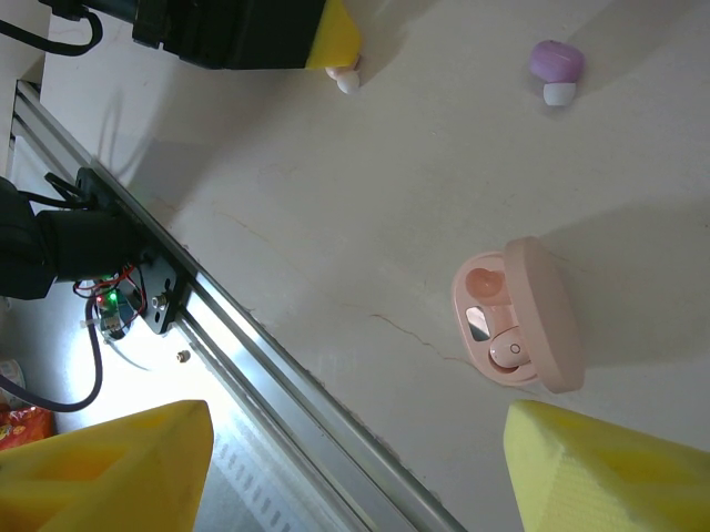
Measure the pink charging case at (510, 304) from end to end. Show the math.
Real size ~ 5.6 cm
Endpoints: (493, 253), (535, 379)
Size in the image = sqrt((535 - 493)**2 + (379 - 253)**2) = 133 px
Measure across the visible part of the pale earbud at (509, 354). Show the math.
Real size ~ 1.5 cm
Endpoints: (501, 332), (514, 367)
Size in the image = sqrt((514 - 501)**2 + (367 - 332)**2) = 37 px
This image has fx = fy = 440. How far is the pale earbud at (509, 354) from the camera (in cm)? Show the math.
Depth = focal length * real size / size in the image = 440 * 1.5 / 37 = 17.8 cm
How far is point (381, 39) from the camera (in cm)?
23.4
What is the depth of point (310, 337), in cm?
28.2
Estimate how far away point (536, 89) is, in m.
0.190
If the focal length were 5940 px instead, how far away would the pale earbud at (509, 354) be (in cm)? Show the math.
Depth = focal length * real size / size in the image = 5940 * 1.5 / 37 = 240.8 cm
